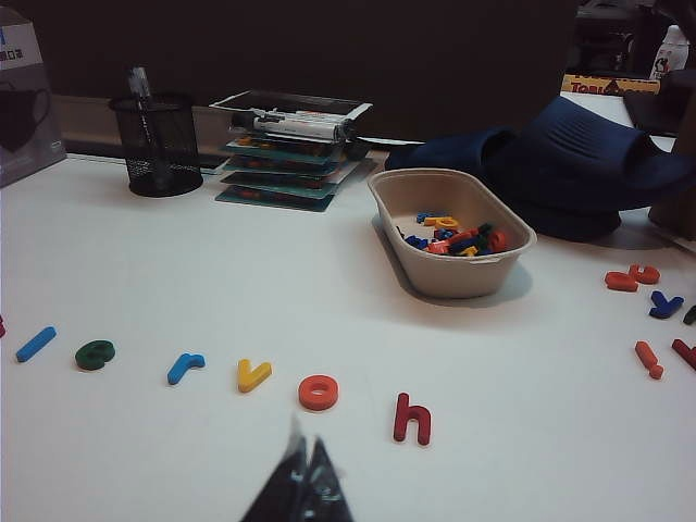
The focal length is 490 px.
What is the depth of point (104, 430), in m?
0.281
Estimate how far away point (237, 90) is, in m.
0.708
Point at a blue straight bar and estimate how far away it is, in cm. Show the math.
Position in the image: (35, 344)
Edges: (17, 359), (54, 327)
Size in the image = √((54 − 17)² + (359 − 327)²) = 49 px
Physical size ≈ 3.2 cm
Distance = focal length × physical size / size in the image = 490 × 3.2 / 49 = 32.0 cm
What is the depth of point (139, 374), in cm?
31.9
